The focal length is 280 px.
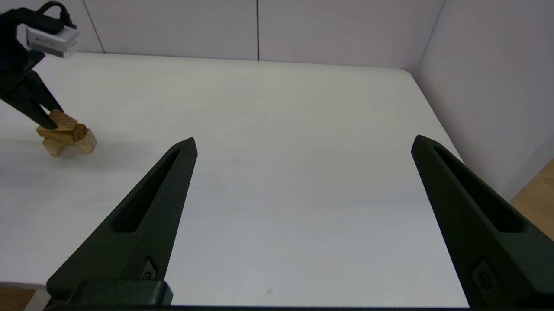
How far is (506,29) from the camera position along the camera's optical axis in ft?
1.255

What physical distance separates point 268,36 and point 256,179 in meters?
0.364

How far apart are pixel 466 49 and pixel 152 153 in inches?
21.10

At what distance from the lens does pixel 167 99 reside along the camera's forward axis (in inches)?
21.18

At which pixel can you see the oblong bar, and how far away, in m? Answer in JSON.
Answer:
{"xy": [65, 132], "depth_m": 0.382}

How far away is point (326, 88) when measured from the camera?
58.5 centimetres

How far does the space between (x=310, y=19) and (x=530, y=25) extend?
0.357 meters

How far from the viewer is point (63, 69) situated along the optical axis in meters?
0.627

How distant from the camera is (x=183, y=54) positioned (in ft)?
2.116

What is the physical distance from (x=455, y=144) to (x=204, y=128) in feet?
1.402

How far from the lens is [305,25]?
58.4cm

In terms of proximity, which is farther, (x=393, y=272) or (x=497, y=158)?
(x=497, y=158)

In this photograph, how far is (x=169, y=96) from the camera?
0.549 meters

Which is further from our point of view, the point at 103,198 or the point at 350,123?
the point at 350,123

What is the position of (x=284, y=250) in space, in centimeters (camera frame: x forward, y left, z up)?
(30.5, -0.7, -10.3)

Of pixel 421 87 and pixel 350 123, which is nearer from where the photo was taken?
pixel 350 123

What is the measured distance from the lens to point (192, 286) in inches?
10.77

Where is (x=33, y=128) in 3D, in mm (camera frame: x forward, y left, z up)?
(462, 407, 46)
